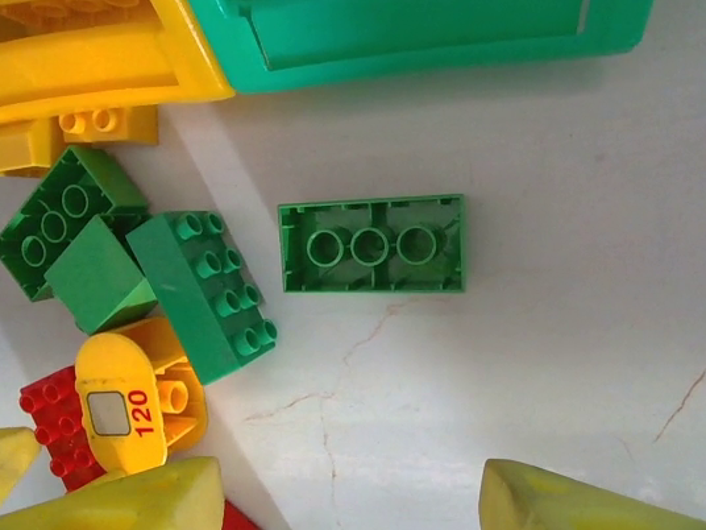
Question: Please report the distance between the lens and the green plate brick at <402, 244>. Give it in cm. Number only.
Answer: 17.3

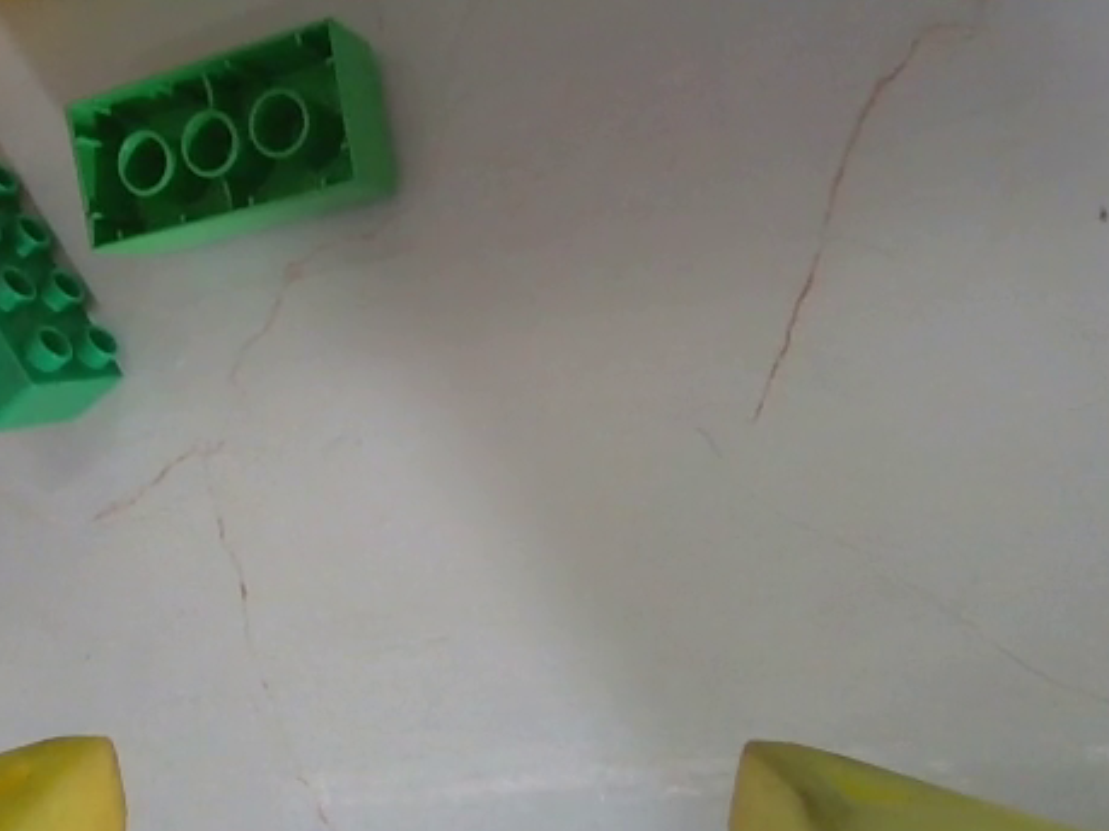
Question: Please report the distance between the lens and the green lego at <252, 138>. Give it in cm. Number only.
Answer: 18.6

